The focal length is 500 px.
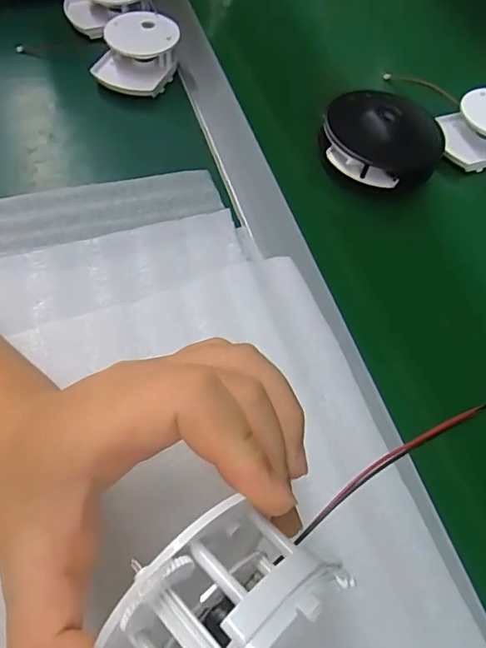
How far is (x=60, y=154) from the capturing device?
1.314ft

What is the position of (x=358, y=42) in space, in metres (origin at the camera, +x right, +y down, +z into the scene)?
(0.293, -0.716, 1.270)

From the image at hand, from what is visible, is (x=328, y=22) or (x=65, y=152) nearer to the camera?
(x=65, y=152)

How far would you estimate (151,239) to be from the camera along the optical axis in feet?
1.15

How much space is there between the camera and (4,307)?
1.026 ft

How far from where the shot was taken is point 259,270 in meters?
0.34

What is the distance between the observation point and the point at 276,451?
155 mm

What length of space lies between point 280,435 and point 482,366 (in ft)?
2.24

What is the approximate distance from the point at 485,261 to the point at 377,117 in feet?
1.36

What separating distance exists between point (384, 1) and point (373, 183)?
3.327 feet

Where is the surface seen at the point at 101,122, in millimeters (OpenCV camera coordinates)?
(-120, -169, 421)

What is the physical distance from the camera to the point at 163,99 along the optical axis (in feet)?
1.46

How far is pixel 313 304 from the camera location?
334 millimetres

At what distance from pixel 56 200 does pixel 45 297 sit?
92 millimetres

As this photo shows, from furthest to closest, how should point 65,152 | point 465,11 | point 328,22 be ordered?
1. point 328,22
2. point 465,11
3. point 65,152

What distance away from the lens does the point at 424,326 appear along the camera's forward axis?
76.6 cm

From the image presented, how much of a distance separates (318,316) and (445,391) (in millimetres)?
521

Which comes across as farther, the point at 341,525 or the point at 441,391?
the point at 441,391

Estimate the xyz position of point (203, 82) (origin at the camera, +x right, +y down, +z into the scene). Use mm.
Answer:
(-37, -224, 462)

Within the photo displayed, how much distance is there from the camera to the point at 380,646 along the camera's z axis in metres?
0.23

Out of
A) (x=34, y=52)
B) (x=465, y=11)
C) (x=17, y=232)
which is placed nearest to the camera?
(x=17, y=232)

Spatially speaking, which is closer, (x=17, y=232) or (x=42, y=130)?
(x=17, y=232)

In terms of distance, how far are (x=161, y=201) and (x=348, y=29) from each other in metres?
1.13
